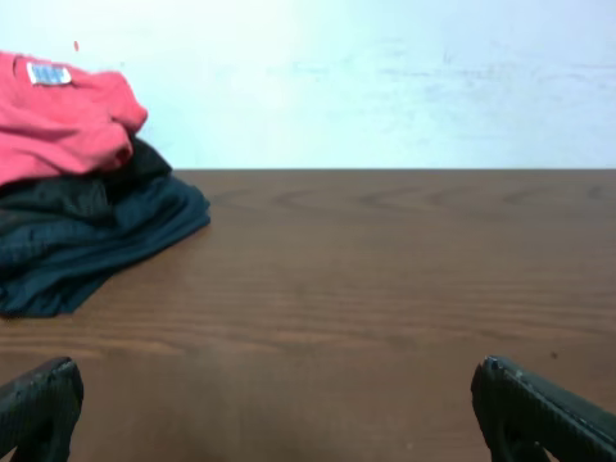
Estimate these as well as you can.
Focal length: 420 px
how far away is the surface at (x=456, y=42) from the camera in this shot
(Unit: centimeters)
=> roughly 56.7 cm
Camera distance of the surface at (x=167, y=81) in centimeters?
=> roughly 54.0 cm
Which has more distance from the camera: the surface at (x=439, y=137) or the surface at (x=336, y=205)?
=> the surface at (x=439, y=137)
